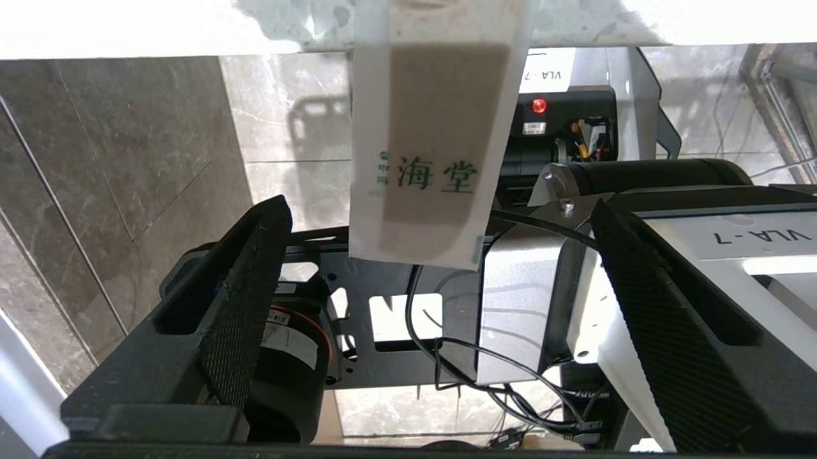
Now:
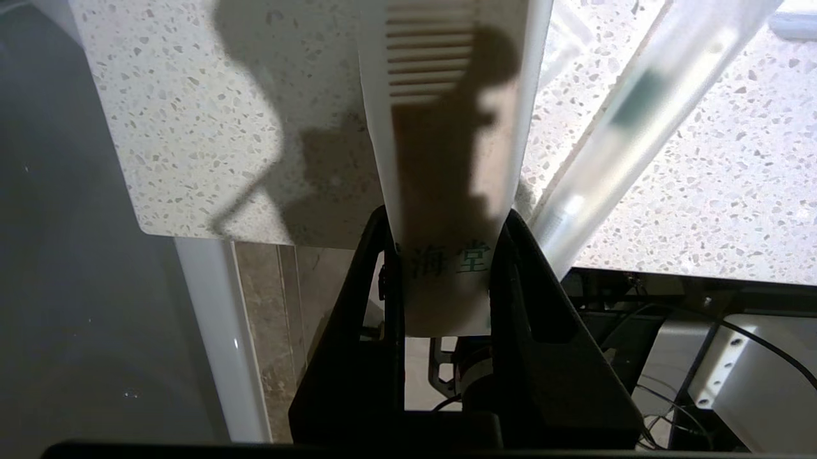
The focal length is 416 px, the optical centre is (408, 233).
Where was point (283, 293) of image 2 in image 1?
[36, 272]
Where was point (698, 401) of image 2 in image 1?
[577, 355]
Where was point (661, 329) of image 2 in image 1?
[491, 255]
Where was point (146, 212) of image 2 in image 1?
out of view
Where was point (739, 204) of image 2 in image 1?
out of view
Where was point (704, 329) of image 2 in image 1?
[555, 248]
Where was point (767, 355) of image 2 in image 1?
hidden
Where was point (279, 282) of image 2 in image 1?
[22, 257]
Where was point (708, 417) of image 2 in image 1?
[595, 373]
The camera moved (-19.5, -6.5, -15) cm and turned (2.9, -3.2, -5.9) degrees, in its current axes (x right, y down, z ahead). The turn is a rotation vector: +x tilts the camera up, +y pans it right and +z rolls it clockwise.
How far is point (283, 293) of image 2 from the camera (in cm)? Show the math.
Same point in image 1: (36, 272)
Lens distortion: small
Corrected for the turn = (36, 272) rotated by (-2.9, 3.2, 5.9) degrees = (72, 255)
Disparity in x = 72 − 283 = -211 px
Pixels from centre = 72 − 408 = -336 px
Depth = (focal length × move right − pixels from centre × move ahead) ÷ disparity = (416 × (-19.5) − (-336) × (-15)) ÷ (-211) = (-8112 − 5040) ÷ (-211) = -13152 ÷ (-211) = 62.3 cm
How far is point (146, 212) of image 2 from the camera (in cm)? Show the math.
Same point in image 1: out of view, so can't triangulate
Depth by eye ≈ 25.0 cm
